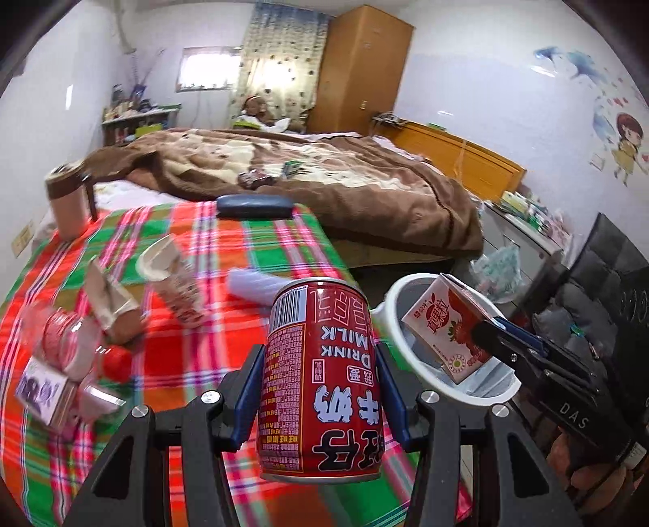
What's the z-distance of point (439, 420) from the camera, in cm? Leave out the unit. 6.2
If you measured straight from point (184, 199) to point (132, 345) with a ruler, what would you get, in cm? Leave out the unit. 52.0
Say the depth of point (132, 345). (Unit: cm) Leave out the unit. 19.0
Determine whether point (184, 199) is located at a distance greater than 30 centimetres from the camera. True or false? True.
